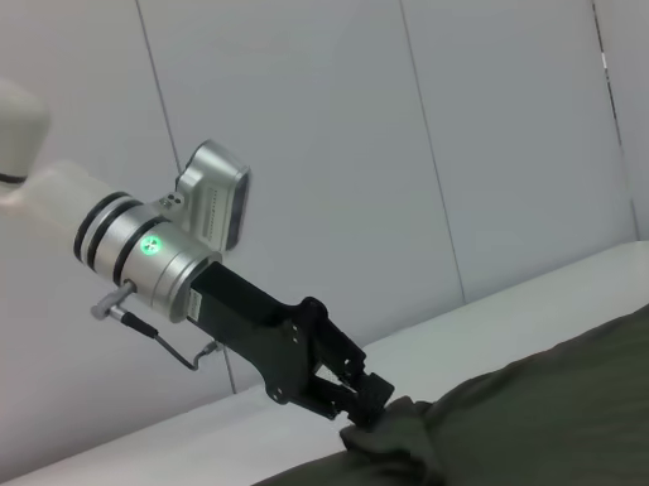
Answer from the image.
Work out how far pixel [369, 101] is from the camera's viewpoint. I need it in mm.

Approximately 1064 millimeters.

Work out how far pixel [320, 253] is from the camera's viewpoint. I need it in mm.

Approximately 1011 millimeters.

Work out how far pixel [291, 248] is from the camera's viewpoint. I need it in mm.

Approximately 990 millimeters.

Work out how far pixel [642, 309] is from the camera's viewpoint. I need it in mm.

Approximately 824 millimeters.

